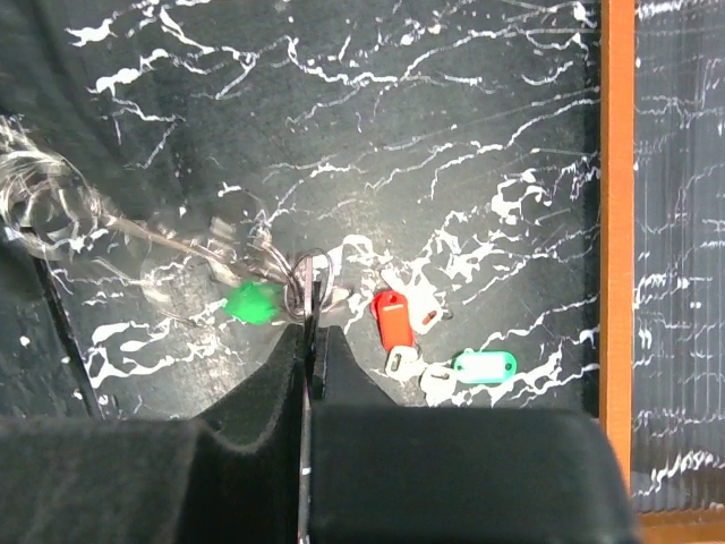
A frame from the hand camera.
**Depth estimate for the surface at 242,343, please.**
34.1 cm

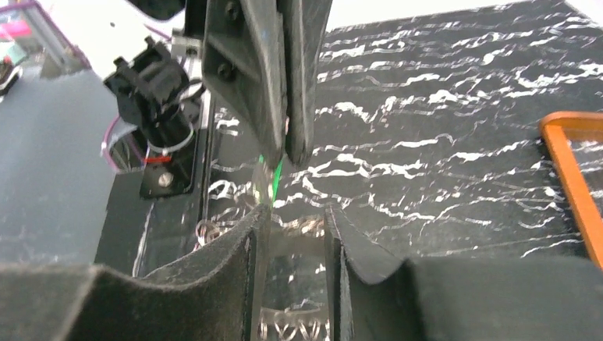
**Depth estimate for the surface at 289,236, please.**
38.7 cm

